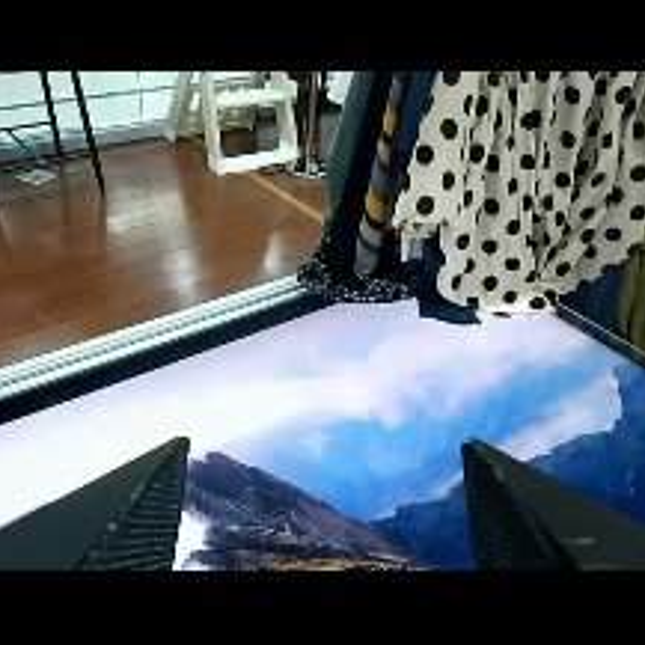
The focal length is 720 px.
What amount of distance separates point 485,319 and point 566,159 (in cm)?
29.5

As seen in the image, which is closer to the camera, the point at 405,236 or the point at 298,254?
the point at 405,236

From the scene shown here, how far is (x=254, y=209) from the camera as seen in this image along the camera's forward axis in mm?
2974

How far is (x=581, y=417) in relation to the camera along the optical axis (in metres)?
1.060

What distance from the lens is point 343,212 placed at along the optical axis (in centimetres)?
120.1

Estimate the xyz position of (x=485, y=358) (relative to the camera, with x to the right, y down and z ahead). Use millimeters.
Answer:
(264, 58, 1161)

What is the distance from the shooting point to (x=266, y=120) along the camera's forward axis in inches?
148.20

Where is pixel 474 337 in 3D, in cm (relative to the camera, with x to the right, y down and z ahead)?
(25.4, 2.5, 120.5)

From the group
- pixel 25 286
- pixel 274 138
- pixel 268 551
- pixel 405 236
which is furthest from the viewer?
pixel 274 138

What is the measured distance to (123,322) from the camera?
223.4cm

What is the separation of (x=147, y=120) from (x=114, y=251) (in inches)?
48.39

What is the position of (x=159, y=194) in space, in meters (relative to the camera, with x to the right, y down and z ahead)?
(-0.692, -0.542, 3.020)

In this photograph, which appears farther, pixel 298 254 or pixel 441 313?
pixel 298 254

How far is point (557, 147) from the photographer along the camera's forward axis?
1.121m

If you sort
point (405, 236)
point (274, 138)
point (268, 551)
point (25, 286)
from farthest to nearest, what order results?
1. point (274, 138)
2. point (25, 286)
3. point (405, 236)
4. point (268, 551)

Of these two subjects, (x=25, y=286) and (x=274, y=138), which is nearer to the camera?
(x=25, y=286)

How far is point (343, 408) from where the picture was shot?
3.395ft

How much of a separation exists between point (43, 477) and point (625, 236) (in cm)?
97.7

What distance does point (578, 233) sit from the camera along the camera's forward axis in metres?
1.216

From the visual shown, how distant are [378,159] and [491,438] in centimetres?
44.1

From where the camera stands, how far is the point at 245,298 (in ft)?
4.033

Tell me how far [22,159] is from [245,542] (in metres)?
2.863

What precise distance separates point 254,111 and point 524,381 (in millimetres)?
2855
